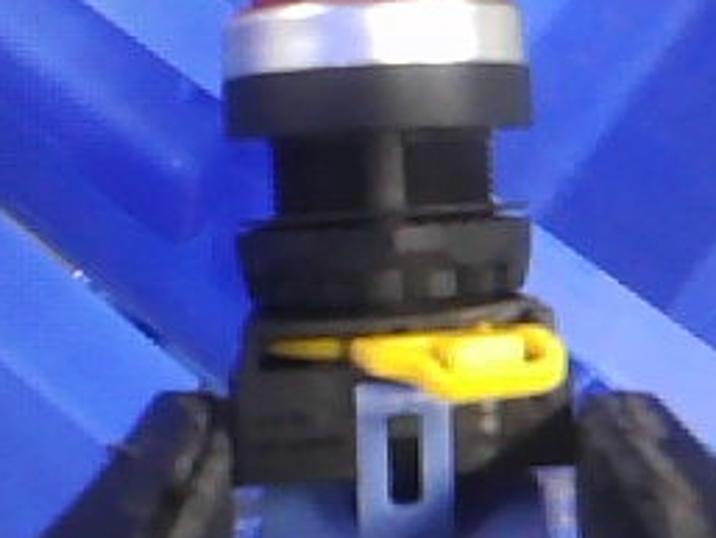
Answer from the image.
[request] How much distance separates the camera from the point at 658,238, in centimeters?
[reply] 40.5cm
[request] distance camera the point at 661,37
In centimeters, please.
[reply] 43.9cm
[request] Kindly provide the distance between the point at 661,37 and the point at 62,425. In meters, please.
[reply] 0.299m
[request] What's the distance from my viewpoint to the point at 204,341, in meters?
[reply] 0.305m
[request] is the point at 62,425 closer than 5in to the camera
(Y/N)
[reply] N
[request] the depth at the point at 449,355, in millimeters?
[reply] 110mm
